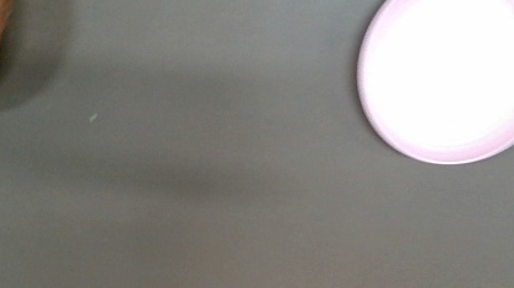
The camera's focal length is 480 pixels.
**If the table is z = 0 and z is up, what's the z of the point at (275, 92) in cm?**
0.0

